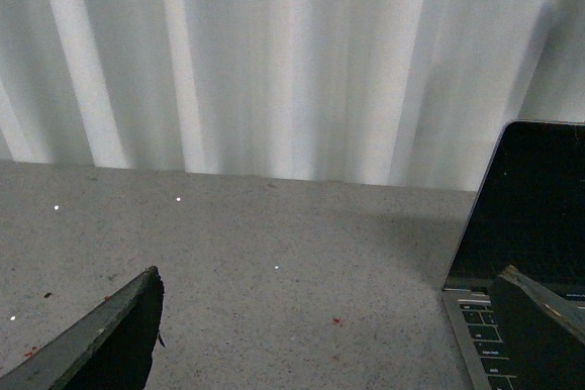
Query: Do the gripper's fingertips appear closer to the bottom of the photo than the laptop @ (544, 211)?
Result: Yes.
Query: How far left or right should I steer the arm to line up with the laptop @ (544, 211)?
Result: The sideways correction needed to align the end effector with the laptop @ (544, 211) is 23 cm right.
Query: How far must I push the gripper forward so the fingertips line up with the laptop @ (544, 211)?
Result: In the pointing direction, the distance still to close between the jaws and the laptop @ (544, 211) is 24 cm.
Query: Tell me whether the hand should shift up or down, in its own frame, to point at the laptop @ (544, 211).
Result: For pointing at the laptop @ (544, 211), the required vertical shift in gripper coordinates is down.
